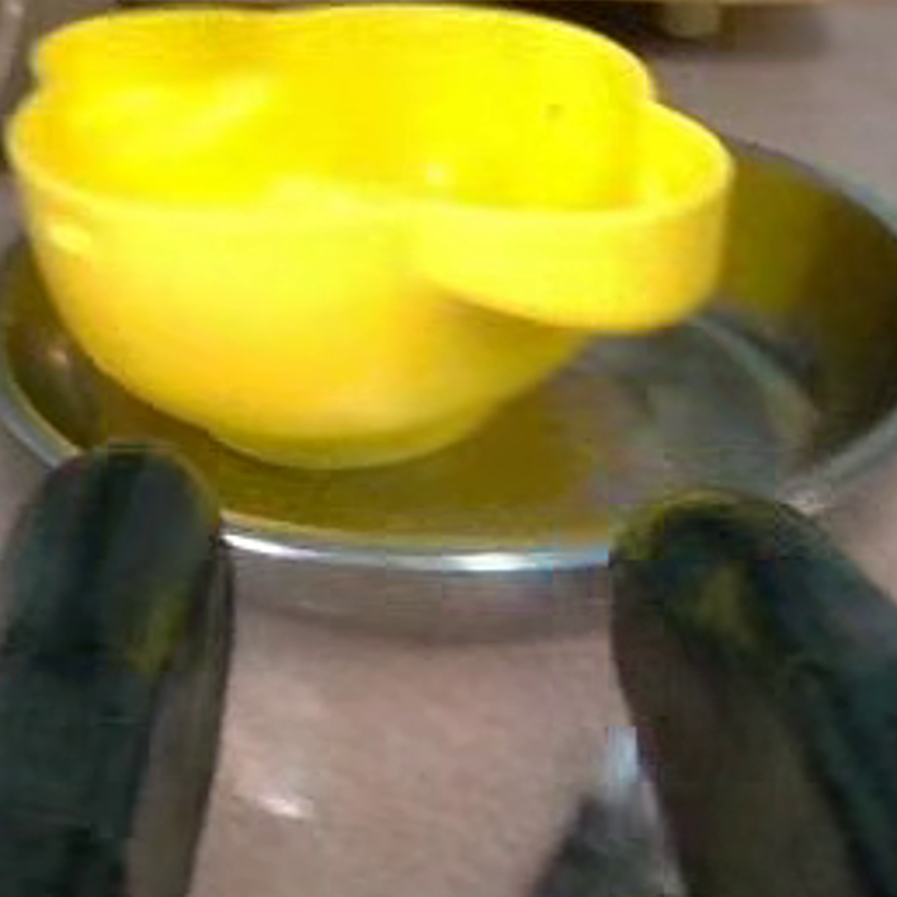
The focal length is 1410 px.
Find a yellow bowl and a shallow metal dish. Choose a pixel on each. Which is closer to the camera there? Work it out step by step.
Yellow bowl: at (325, 227), depth ≈ 18.9 cm
Shallow metal dish: at (829, 349), depth ≈ 25.3 cm
Compare the depths: 18.9 < 25.3
Answer: yellow bowl
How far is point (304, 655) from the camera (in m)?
0.21
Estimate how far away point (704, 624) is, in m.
0.09
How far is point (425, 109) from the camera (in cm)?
26.5
